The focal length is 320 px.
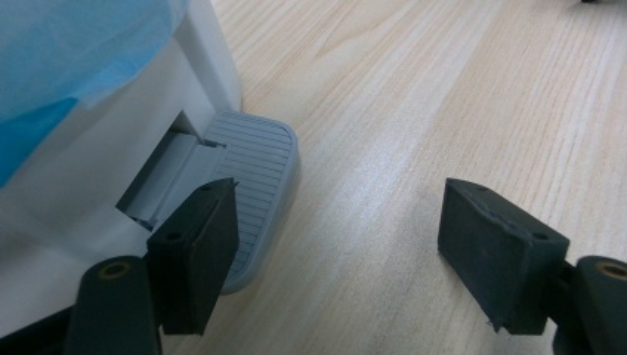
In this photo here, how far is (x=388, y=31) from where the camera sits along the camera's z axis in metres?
0.176

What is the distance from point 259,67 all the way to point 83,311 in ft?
0.489

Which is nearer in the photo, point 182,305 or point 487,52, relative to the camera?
point 182,305

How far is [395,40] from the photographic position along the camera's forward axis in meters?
0.171

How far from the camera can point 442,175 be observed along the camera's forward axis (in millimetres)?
125

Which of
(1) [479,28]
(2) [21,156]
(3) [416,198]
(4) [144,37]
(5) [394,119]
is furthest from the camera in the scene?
(1) [479,28]

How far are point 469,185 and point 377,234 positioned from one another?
0.128 feet

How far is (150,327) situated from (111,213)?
0.047m

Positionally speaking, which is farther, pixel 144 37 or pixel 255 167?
pixel 255 167

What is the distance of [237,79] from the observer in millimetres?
157

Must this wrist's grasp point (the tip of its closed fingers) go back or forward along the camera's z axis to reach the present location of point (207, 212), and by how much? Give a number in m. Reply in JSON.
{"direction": "back", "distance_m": 0.036}

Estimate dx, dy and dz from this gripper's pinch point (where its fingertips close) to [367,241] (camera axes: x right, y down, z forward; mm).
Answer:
(10, 16, 2)

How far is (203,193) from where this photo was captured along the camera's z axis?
0.284ft

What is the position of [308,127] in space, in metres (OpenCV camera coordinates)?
(-0.002, -0.023, 0.148)

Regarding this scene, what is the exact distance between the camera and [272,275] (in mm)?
114

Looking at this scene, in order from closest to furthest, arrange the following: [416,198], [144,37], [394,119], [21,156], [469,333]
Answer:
[21,156]
[144,37]
[469,333]
[416,198]
[394,119]

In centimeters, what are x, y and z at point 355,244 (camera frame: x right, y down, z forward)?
(1.5, 2.4, 11.6)

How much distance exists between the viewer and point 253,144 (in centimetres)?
13.1

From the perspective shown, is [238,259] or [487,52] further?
[487,52]

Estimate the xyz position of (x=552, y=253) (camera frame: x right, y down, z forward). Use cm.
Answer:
(4.7, 1.5, 6.3)

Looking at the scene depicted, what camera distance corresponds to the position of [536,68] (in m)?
0.146

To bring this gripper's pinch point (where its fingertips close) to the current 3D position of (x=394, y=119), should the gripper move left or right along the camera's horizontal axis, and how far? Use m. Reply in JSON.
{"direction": "right", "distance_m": 0.026}

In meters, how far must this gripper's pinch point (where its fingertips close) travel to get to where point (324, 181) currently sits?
0.020

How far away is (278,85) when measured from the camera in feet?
0.547

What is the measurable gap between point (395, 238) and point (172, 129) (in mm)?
96

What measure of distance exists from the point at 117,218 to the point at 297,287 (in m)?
0.060
